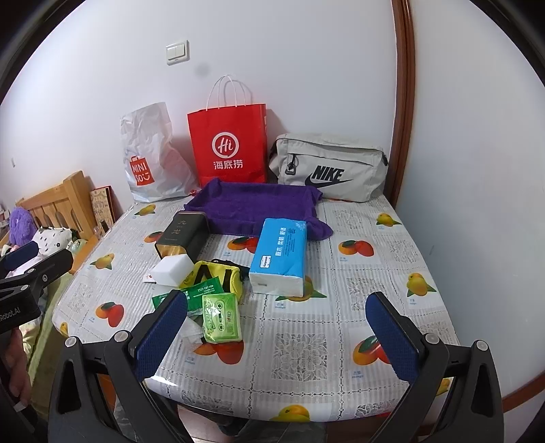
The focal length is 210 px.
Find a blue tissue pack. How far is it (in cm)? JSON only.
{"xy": [277, 270], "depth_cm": 33.0}
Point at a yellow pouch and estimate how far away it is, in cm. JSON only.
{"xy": [203, 270], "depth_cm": 35.2}
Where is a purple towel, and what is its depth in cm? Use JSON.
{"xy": [235, 208], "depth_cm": 57.8}
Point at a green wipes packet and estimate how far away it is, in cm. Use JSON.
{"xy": [220, 308], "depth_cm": 28.5}
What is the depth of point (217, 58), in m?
0.505
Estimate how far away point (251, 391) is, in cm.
22.1
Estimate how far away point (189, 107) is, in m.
0.606
